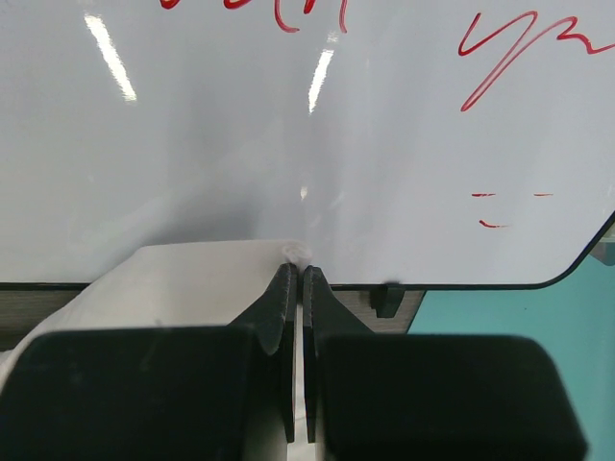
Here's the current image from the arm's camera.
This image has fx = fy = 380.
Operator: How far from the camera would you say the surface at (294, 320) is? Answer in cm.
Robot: 9.3cm
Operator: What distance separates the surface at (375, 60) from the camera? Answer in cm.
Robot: 16.2cm
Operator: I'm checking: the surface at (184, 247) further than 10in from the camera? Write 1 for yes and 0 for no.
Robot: 0
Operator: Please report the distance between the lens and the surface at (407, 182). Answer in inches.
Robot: 8.1in
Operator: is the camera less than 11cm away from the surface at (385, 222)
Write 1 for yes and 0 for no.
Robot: 0
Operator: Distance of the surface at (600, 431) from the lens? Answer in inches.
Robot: 13.1in
